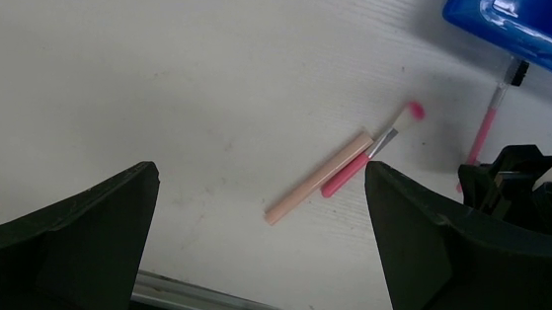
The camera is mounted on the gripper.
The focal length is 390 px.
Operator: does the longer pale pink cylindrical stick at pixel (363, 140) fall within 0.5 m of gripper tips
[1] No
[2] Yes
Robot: [2]
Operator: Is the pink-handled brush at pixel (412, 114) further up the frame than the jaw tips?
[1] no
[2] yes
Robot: [2]
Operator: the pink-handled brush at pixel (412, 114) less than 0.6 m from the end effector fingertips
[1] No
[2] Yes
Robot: [2]
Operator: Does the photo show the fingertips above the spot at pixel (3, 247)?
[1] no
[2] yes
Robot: [2]
